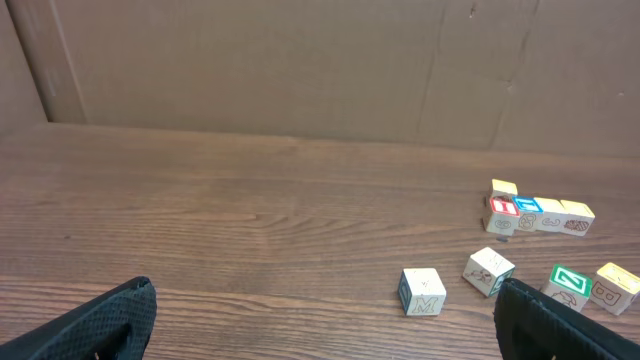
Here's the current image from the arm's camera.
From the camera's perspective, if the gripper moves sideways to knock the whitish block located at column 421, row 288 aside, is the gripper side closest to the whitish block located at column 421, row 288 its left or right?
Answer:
right
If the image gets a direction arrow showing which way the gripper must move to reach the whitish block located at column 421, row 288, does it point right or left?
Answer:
right
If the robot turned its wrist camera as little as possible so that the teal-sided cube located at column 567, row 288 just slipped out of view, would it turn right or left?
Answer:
left
